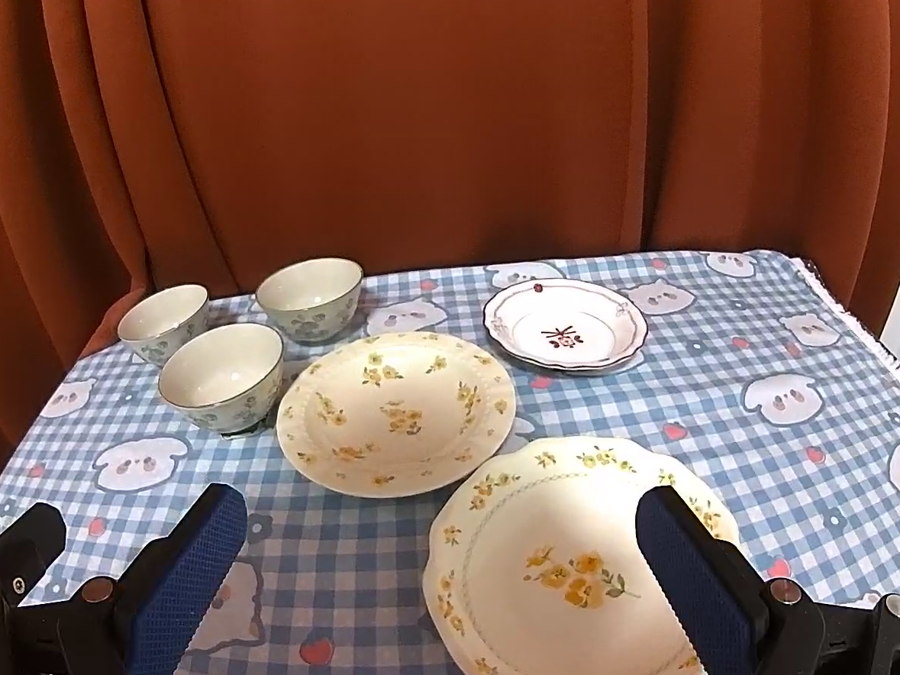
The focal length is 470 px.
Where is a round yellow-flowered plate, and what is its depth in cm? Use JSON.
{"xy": [390, 416], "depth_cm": 42.3}
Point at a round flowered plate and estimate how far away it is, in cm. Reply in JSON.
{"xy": [547, 602], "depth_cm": 27.0}
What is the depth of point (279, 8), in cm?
40.8
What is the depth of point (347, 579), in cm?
29.9
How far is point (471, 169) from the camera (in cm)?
56.9
